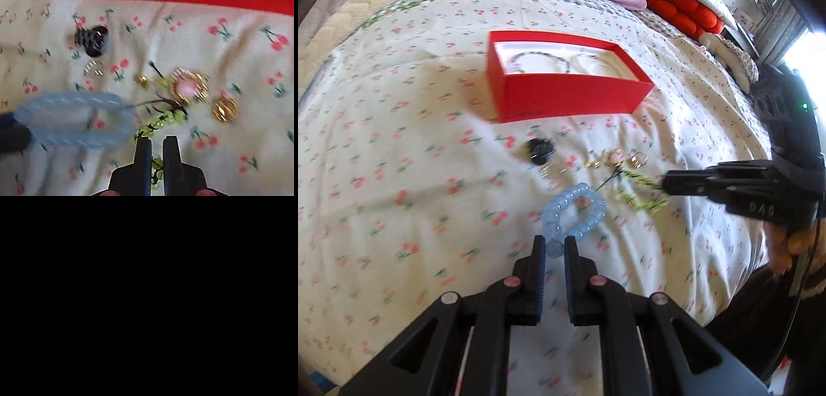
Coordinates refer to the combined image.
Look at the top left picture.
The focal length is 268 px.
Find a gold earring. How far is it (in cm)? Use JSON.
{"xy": [225, 110], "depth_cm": 15.2}
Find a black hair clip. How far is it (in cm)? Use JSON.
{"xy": [92, 38], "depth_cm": 19.5}
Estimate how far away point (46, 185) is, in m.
0.172
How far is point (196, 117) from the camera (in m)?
0.157
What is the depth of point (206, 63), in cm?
16.4
